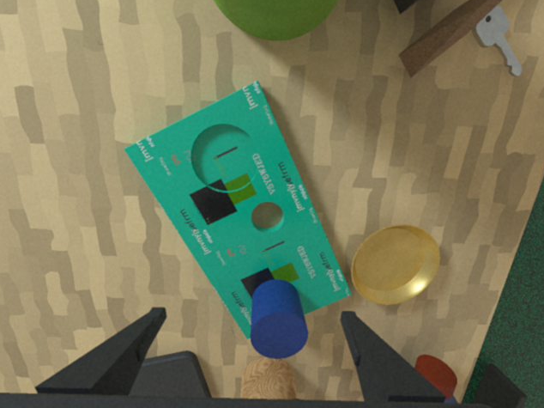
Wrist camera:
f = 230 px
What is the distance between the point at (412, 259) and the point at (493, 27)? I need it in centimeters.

about 18.1 centimeters

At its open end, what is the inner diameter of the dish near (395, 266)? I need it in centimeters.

about 7.5 centimeters

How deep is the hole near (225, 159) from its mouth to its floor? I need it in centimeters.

about 0.4 centimeters

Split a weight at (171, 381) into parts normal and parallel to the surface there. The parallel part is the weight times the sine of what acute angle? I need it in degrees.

about 0 deg

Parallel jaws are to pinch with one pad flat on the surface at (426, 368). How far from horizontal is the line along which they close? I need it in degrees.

about 0 deg

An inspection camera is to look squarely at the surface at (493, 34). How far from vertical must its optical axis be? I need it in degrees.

about 0 deg

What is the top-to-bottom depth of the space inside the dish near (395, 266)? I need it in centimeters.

about 0.9 centimeters

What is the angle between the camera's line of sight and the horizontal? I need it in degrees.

about 73 deg

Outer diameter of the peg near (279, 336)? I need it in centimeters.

about 4.2 centimeters

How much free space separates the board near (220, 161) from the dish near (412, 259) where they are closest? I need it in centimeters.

about 0.5 centimeters

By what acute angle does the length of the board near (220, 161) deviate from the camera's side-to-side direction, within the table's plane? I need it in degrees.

about 65 deg

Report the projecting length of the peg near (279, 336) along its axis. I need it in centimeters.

about 3.8 centimeters

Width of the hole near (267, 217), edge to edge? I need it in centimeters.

about 2.6 centimeters

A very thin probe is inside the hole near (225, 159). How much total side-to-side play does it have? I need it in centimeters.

about 4.9 centimeters

